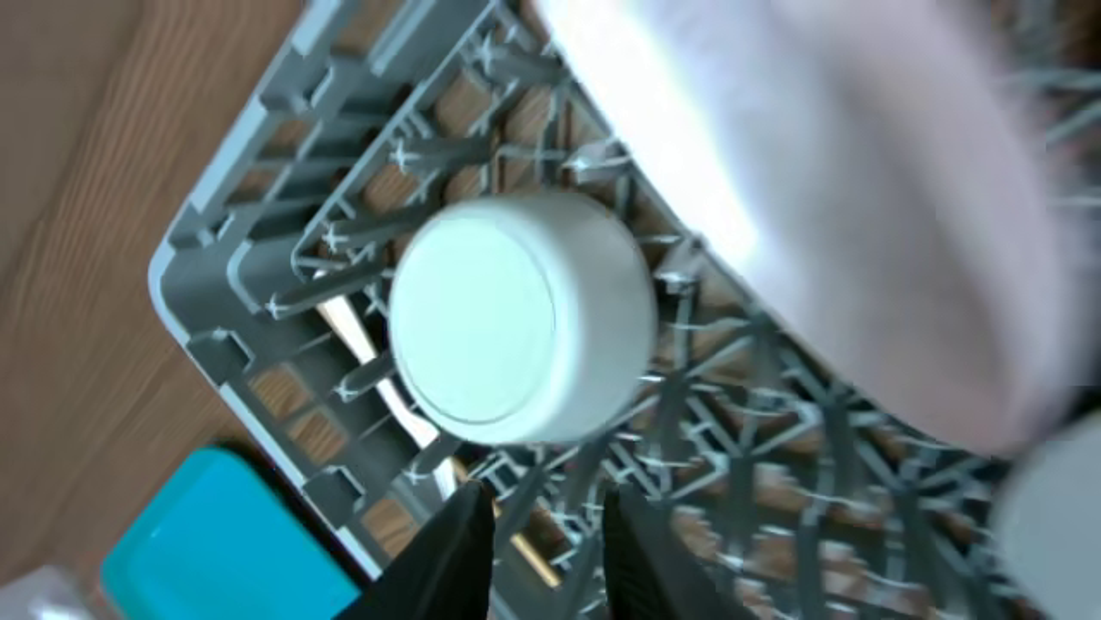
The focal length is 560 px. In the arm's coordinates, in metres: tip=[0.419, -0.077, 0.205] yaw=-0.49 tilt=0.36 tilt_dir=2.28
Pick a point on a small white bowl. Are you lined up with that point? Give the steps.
Small white bowl: at (525, 312)
Where the gripper would land: (678, 272)
Error right in the picture ≈ -0.050 m
Error up in the picture ≈ -0.004 m
Picture right, in the arm's axes = (cos(yaw), sin(yaw)) = (cos(-0.49), sin(-0.49)) = (0.882, -0.471)
Picture up, in the arm's axes = (-sin(yaw), cos(yaw)) = (0.471, 0.882)
Move = error right * picture right + error up * picture up = -0.050 * (0.882, -0.471) + (-0.004) * (0.471, 0.882) = (-0.046, 0.020) m
Target = tip + move = (0.419, -0.077) + (-0.046, 0.020) = (0.373, -0.057) m
Distance to move = sqrt((-0.046)^2 + 0.020^2) = 0.050 m
Lined up (within 0.02 m)? 0.050 >= 0.02, so no
